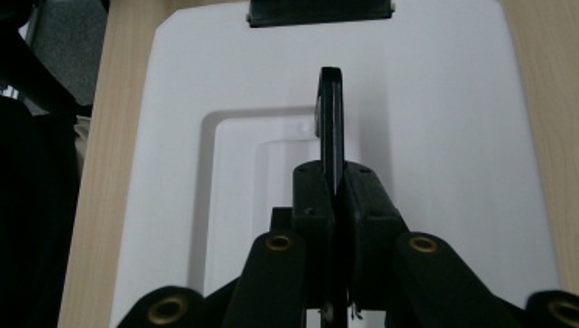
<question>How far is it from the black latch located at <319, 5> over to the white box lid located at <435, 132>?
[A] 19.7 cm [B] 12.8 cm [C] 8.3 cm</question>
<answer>C</answer>
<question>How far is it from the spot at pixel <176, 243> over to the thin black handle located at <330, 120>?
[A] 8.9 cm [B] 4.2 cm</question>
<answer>A</answer>
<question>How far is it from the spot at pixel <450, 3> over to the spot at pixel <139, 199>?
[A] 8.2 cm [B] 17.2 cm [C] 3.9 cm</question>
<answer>B</answer>
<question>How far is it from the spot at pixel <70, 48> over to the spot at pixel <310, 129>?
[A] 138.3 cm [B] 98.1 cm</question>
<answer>A</answer>
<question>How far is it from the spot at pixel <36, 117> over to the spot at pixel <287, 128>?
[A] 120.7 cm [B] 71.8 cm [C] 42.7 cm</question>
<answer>C</answer>
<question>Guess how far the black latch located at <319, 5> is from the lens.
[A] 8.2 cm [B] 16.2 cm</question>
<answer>B</answer>
